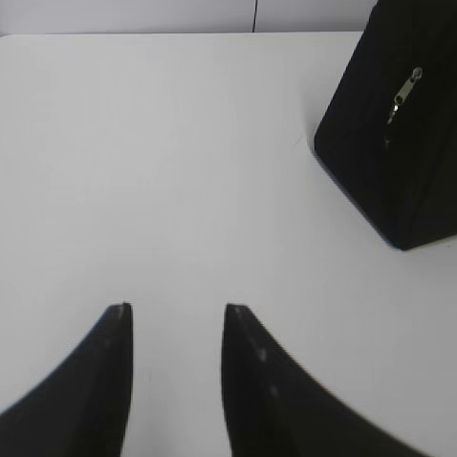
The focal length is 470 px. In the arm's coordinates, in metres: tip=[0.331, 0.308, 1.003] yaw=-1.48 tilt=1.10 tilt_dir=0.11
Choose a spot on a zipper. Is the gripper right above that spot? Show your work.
Zipper: pixel (404, 93)
Spot straight below the gripper: below the picture
Gap right in the picture ≈ 0.172 m
Gap up in the picture ≈ 0.254 m
Picture right, in the arm's axes = (cos(yaw), sin(yaw)) = (cos(-1.48), sin(-1.48)) = (0.091, -0.996)
Picture up, in the arm's axes = (-sin(yaw), cos(yaw)) = (0.996, 0.091)
Move = gap right × picture right + gap up × picture up = 0.172 × (0.091, -0.996) + 0.254 × (0.996, 0.091) = (0.269, -0.148) m
Target = tip + move = (0.331, 0.308) + (0.269, -0.148) = (0.600, 0.160) m
Length of the move = √(0.269² + (-0.148)²) = 0.307 m
Lined up (within 0.02 m)? 0.307 ≥ 0.02, so no
